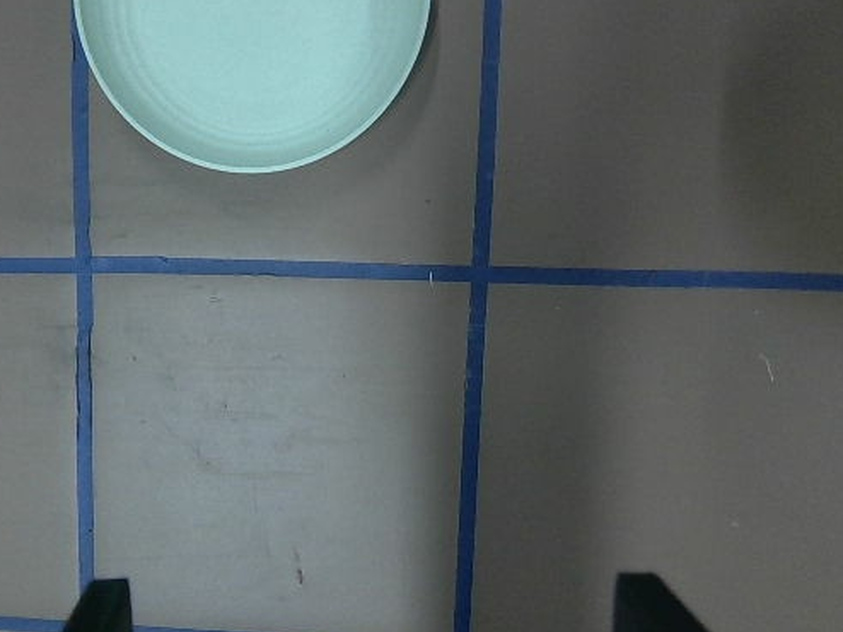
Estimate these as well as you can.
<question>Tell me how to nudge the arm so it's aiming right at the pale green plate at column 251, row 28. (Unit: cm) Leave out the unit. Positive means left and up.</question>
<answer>[4.5, 19.0]</answer>
